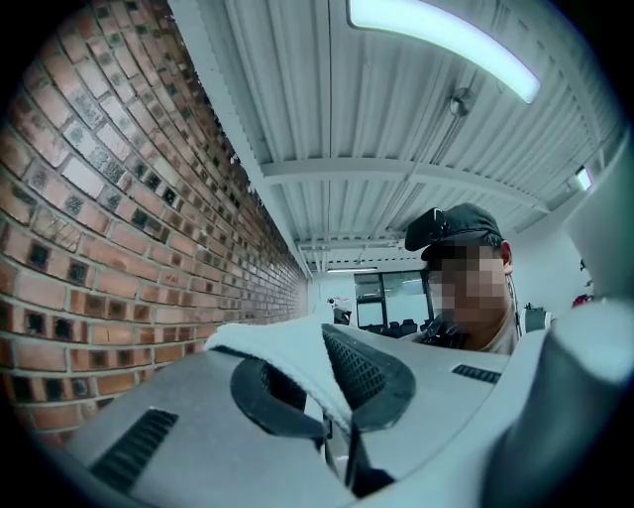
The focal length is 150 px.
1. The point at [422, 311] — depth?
4.12 m
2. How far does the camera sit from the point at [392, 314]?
4.18 m
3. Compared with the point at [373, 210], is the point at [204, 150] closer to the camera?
yes
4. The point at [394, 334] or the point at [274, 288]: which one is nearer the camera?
the point at [274, 288]
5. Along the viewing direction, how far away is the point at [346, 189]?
1.68 m
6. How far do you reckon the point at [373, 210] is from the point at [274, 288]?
1.71 m
